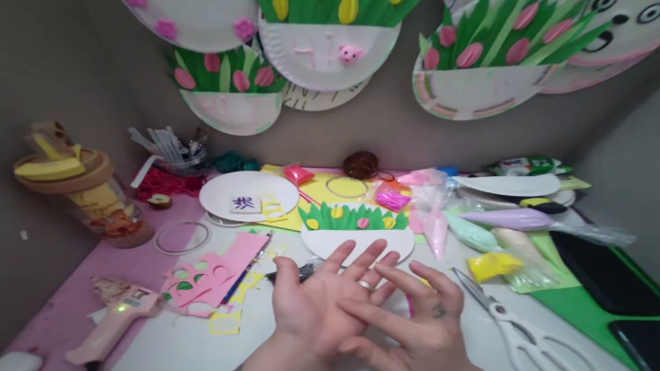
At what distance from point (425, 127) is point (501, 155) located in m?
0.161

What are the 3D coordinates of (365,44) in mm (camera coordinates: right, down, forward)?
(42, -227, 427)

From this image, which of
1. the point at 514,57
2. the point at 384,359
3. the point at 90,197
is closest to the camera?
the point at 384,359

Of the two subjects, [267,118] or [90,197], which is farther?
[267,118]

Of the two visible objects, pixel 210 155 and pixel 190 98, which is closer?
pixel 190 98

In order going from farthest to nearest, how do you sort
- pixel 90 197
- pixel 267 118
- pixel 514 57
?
1. pixel 267 118
2. pixel 514 57
3. pixel 90 197

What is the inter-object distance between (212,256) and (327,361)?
246 mm

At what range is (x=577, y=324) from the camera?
1.084 feet

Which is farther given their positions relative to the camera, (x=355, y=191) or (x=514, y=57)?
(x=355, y=191)

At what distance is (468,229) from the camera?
0.448 metres

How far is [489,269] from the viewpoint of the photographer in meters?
0.368

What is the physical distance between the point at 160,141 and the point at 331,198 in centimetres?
31.2

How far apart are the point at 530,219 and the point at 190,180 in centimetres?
56.3

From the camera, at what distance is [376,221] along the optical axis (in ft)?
1.512

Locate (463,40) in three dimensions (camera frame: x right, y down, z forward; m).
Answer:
(0.156, -0.220, 0.418)

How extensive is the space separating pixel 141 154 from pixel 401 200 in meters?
0.490

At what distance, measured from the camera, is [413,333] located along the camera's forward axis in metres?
0.192

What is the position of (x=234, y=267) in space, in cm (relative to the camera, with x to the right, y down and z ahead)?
(-12.9, 14.5, 35.1)

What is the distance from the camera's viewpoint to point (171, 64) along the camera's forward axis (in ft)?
1.542

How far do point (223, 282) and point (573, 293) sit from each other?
461 millimetres

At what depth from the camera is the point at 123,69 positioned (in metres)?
0.523

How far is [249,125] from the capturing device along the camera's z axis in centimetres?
51.8

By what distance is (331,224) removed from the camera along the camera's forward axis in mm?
446
